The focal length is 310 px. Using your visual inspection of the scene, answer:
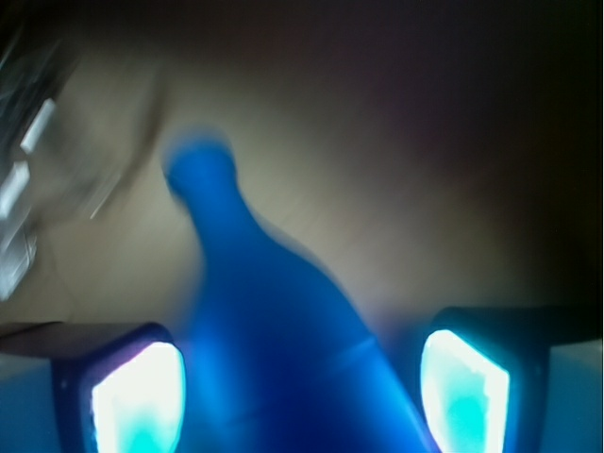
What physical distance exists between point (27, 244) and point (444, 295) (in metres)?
0.111

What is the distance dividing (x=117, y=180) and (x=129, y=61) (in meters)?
0.036

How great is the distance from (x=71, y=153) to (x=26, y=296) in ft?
0.135

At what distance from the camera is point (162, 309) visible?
83 mm

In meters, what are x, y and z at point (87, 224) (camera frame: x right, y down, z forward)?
(-0.055, -0.002, 0.083)

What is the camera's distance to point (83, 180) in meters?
0.084

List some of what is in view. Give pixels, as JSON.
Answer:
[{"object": "blue bottle", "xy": [282, 329]}]

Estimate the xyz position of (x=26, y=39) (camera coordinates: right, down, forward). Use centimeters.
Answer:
(-8.0, -5.9, 8.5)

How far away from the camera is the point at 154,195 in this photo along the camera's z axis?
0.086 meters

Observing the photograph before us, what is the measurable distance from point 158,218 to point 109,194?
0.015 meters

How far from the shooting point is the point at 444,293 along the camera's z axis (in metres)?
0.077

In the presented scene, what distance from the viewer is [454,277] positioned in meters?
0.076

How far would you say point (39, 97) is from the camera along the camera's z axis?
0.276 ft

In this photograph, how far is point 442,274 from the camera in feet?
0.250

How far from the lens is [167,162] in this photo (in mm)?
87
